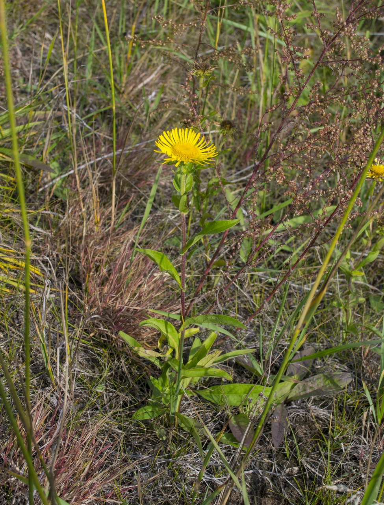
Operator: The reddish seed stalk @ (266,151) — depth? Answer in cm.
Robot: 43.3 cm
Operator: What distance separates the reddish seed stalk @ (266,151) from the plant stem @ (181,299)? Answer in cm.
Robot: 11.7 cm
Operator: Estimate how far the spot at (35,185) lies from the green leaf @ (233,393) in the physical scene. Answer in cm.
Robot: 26.5 cm
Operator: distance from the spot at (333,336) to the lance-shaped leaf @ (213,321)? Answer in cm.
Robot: 15.6 cm
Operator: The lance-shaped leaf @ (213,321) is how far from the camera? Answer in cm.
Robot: 41.5 cm
